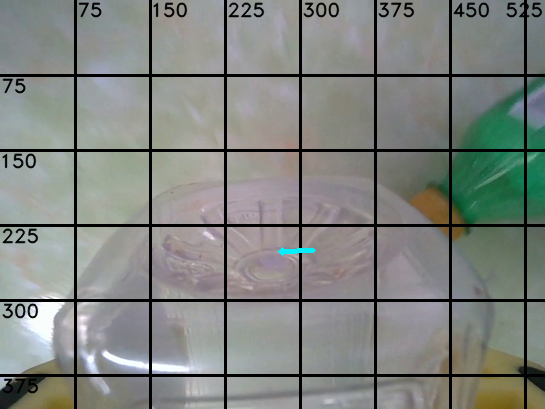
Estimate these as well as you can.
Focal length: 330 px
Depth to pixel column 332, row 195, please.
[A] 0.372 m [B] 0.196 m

[B]

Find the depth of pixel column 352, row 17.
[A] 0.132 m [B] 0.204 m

[B]

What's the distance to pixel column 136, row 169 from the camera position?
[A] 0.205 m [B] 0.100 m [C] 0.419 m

[A]

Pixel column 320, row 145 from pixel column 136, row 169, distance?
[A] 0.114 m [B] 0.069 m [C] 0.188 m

[A]

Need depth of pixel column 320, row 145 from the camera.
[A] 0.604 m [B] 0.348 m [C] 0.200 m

[C]

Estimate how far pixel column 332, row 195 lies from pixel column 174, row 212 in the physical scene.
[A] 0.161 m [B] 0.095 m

[B]

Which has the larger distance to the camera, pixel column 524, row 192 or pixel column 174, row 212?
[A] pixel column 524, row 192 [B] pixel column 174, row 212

[B]

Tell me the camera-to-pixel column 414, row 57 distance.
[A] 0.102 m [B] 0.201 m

[B]

